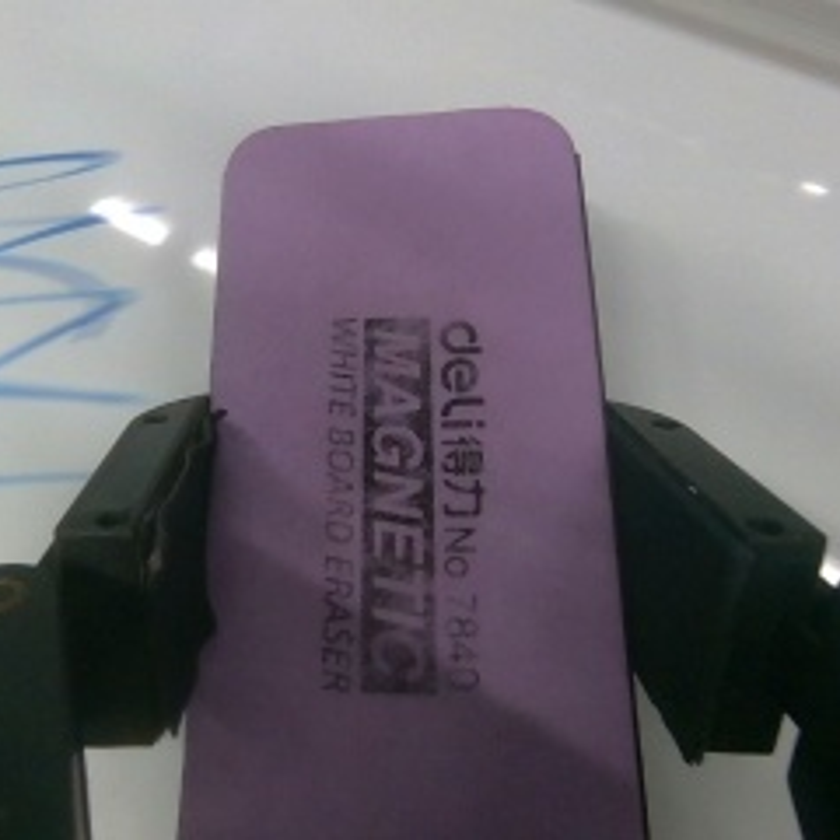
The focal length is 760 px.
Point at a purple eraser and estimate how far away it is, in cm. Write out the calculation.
Pixel: (411, 708)
Edge pixels: (215, 474), (603, 474)
Span in pixels = 603 - 215 = 388 px
Actual span ≈ 4.4 cm
Distance from the camera = focal length * actual span / span in pixels = 760 * 4.4 / 388 = 8.6 cm
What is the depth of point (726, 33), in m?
0.15
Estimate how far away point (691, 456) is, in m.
0.08
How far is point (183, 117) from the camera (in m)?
0.15
